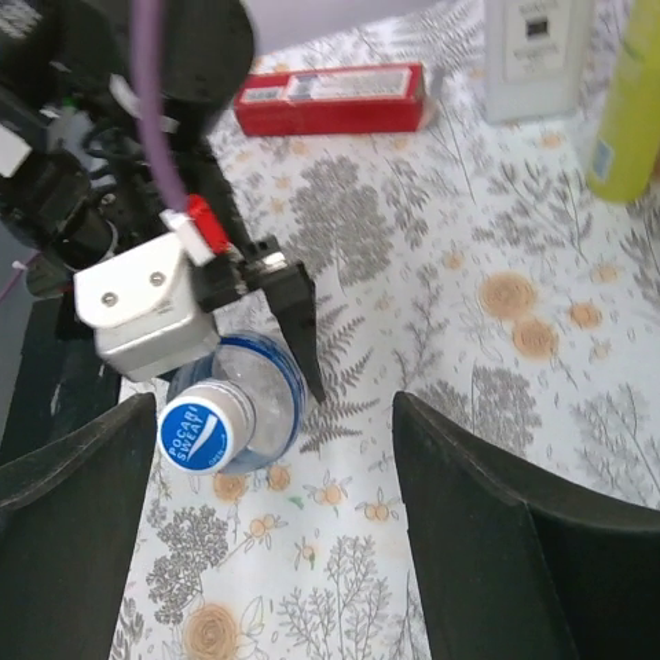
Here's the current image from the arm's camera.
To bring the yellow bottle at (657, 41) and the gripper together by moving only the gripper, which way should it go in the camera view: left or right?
right
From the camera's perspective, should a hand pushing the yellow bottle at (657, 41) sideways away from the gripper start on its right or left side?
left
